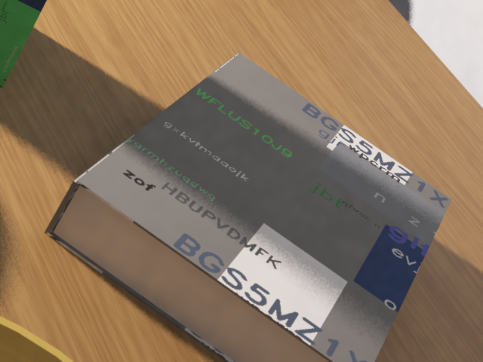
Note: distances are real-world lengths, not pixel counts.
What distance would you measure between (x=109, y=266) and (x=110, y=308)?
20mm

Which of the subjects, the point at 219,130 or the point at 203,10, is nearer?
the point at 219,130

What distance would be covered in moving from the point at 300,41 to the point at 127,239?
320mm

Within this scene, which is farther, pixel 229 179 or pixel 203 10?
pixel 203 10

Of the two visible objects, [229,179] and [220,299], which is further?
[229,179]

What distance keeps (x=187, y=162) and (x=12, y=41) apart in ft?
0.298

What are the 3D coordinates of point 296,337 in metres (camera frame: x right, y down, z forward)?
(0.020, 0.056, 0.452)

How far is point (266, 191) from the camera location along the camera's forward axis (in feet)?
1.721

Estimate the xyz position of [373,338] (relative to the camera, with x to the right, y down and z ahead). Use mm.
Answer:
(50, 60, 477)

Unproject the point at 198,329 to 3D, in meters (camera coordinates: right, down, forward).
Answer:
(-0.016, 0.055, 0.466)

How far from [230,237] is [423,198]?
14.9 centimetres

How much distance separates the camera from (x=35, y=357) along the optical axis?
354mm

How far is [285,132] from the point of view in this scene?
0.579 meters

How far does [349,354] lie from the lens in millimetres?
460

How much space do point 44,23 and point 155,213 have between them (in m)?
0.174

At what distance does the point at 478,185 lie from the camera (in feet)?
2.360

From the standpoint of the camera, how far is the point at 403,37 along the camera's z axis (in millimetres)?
857

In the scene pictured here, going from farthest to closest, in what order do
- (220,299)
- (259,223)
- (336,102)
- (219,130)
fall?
(336,102)
(219,130)
(259,223)
(220,299)

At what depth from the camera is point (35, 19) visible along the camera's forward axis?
520 mm

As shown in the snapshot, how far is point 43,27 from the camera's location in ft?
1.970

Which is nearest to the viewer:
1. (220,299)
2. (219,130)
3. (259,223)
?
(220,299)

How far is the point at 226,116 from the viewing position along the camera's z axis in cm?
56.1

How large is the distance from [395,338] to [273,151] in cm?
9.8
